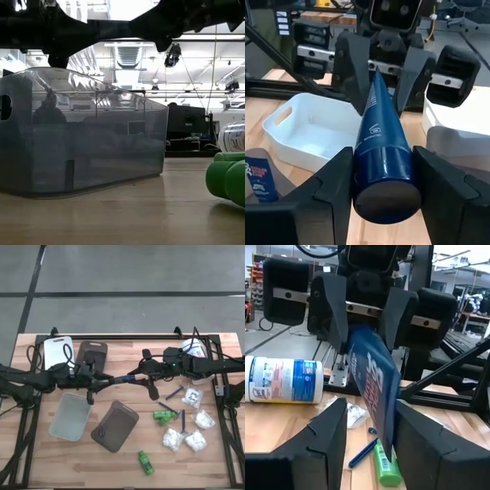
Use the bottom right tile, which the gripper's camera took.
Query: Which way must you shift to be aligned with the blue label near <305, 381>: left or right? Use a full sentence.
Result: Relative to the end effector, the blue label near <305, 381> falls on the left.
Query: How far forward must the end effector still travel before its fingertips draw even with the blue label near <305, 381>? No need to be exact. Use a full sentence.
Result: Only counting the approach direction, the blue label near <305, 381> is forward of the fingertip plane by 0.36m.
